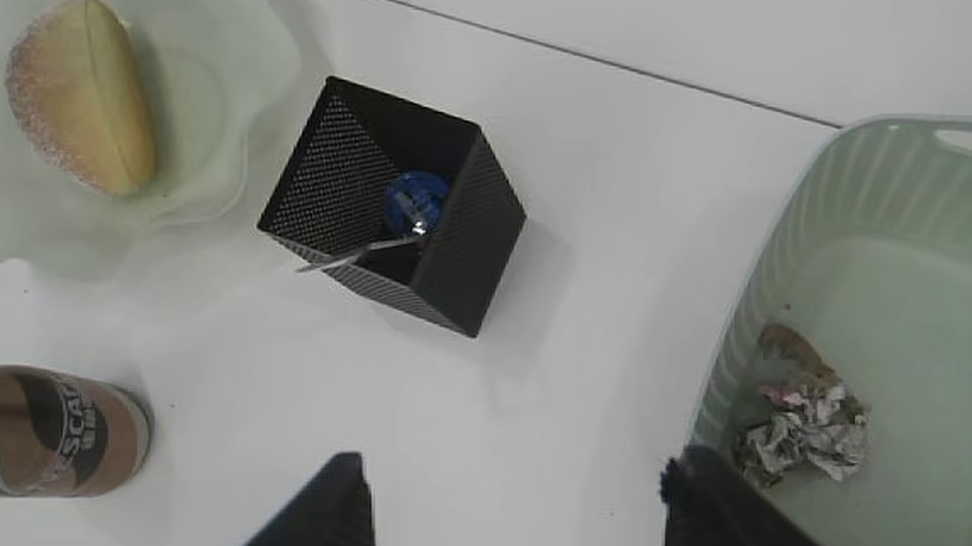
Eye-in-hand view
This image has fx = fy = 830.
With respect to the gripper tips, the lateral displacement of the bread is 21.9 centimetres left.
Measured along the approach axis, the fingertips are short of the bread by 34.5 centimetres.
